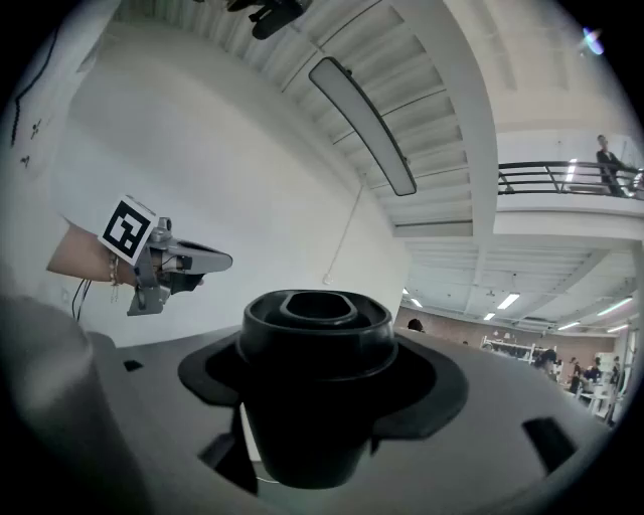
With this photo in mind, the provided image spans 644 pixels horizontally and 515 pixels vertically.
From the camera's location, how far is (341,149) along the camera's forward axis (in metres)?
1.415

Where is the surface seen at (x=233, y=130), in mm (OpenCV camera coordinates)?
(-603, -868, 788)

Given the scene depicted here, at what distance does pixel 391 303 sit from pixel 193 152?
3005 millimetres

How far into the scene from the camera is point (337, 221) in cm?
145.2

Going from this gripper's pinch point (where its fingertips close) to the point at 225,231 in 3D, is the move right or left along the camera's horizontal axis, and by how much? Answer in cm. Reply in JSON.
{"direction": "left", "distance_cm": 57.8}

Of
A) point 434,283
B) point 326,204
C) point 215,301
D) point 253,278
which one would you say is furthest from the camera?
point 434,283

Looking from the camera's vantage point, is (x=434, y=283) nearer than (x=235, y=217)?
No

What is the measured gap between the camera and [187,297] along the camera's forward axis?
699 mm

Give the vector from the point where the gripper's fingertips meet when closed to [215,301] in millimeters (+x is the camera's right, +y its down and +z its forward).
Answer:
(-644, 231, 704)

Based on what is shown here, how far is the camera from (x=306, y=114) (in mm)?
1138

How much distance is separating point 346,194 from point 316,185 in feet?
1.312

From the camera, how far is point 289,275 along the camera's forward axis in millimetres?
1145

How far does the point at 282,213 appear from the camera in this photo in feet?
3.544

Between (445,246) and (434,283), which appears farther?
(434,283)

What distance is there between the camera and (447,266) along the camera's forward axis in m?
2.570

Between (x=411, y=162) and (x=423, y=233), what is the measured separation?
1.058 metres

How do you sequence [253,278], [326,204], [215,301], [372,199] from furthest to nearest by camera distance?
[372,199] > [326,204] > [253,278] > [215,301]

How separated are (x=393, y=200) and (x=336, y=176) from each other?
0.892m

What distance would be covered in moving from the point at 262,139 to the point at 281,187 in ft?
1.328

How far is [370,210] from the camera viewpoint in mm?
1807

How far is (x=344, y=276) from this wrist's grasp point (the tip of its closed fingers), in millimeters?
1479

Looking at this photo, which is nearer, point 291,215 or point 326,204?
point 291,215

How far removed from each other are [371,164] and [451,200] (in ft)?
3.287

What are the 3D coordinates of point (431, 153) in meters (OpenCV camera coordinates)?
(0.986, -0.914, 1.031)

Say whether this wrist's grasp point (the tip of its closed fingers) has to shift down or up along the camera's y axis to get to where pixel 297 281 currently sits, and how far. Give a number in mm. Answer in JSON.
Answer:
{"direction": "down", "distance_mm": 153}

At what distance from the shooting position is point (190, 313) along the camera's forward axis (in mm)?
706

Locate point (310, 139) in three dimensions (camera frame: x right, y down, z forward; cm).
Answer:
(-9.7, -106.1, 118.8)
